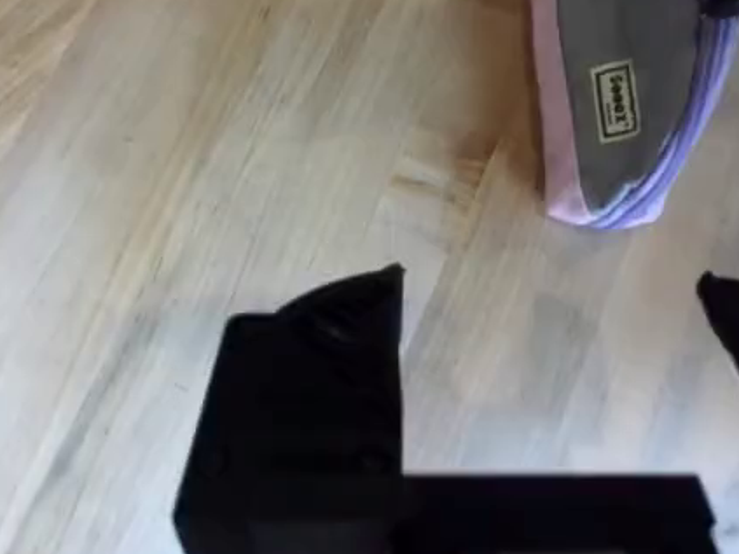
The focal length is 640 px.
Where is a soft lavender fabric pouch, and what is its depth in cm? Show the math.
Position in the image: (631, 51)
Edge pixels: (538, 82), (722, 82)
Span in pixels = 722 - 538 = 184 px
True span ~ 9.3 cm
Distance = focal length * true span / span in pixels = 640 * 9.3 / 184 = 32.3 cm
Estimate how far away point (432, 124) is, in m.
0.356
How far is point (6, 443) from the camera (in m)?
0.309
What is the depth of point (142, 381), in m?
0.320
